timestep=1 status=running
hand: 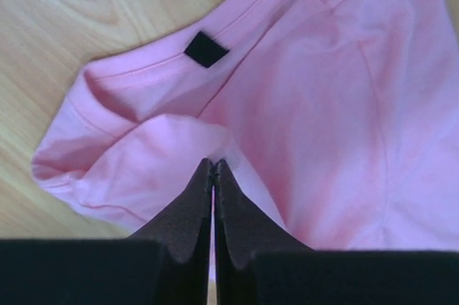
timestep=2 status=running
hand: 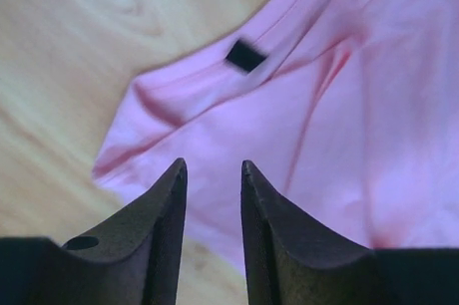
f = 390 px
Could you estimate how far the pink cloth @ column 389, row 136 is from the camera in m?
0.253 m
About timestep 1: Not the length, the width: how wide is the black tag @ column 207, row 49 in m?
0.019 m
